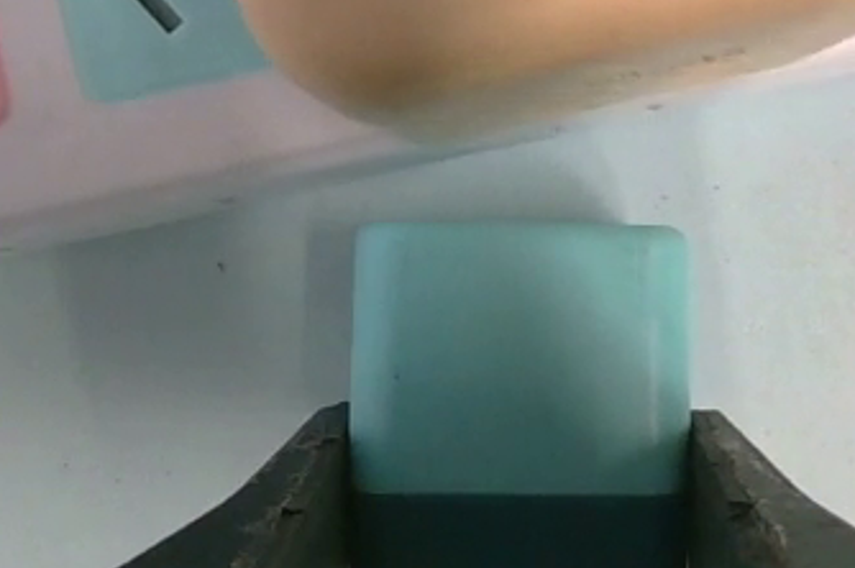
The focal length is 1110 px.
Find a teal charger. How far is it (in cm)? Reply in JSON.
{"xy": [523, 408], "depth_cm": 13.1}
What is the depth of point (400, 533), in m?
0.131
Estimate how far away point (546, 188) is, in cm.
15.8
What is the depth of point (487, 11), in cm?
6.9
